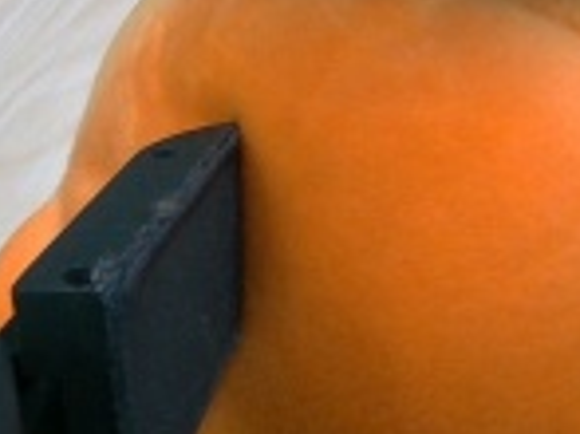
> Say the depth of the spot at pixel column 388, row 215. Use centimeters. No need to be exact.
Its depth is about 9 centimeters.
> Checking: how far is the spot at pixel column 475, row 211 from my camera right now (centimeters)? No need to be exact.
I'd estimate 8 centimeters.
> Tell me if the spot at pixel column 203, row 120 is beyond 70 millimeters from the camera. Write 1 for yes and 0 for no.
1
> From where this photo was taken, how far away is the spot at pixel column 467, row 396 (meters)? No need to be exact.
That's 0.08 meters.
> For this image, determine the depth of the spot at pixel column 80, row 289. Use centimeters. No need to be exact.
7 centimeters from the camera.
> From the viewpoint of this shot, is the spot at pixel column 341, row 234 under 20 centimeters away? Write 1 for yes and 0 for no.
1
